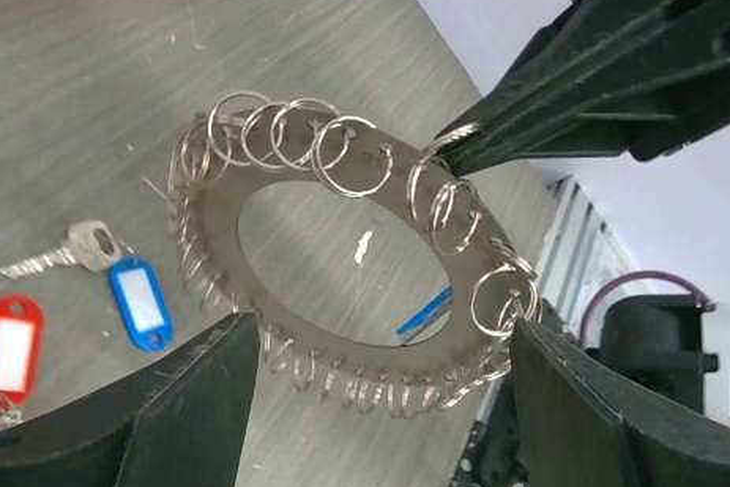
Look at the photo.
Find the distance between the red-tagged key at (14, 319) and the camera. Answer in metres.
Close to 0.260 m.
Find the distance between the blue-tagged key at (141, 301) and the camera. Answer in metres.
Close to 0.301 m.
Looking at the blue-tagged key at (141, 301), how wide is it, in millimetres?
Just about 21 mm.
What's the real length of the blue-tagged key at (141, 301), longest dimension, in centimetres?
That's around 4.7 cm.
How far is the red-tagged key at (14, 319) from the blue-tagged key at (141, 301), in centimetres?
About 5.6 cm apart.
